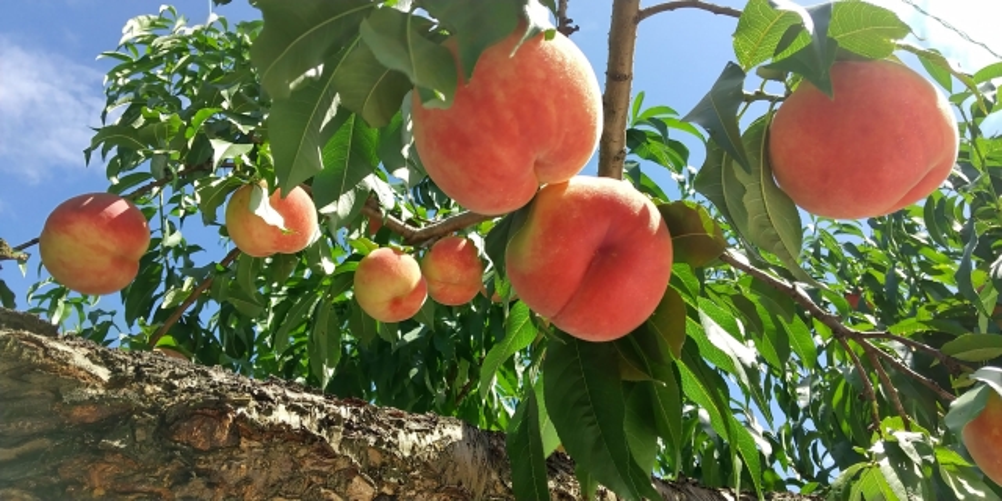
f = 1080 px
| the tree branch at pixel x=836, y=323 aperture needed | 10 millimeters |
| the peach at pixel x=512, y=124 - width | 83 millimeters |
